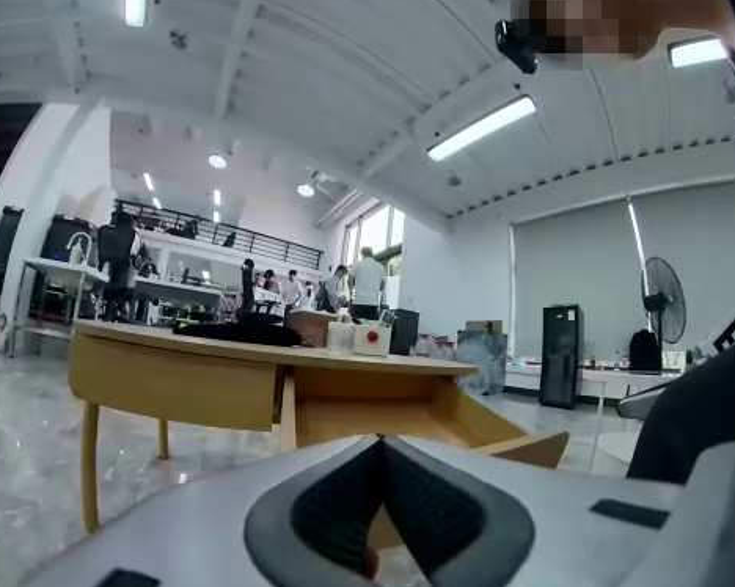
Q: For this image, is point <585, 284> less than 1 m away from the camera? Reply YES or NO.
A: NO
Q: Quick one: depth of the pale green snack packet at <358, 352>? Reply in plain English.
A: I can't see the pale green snack packet here.
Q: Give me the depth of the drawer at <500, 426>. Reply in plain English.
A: It's about 0.33 m away.
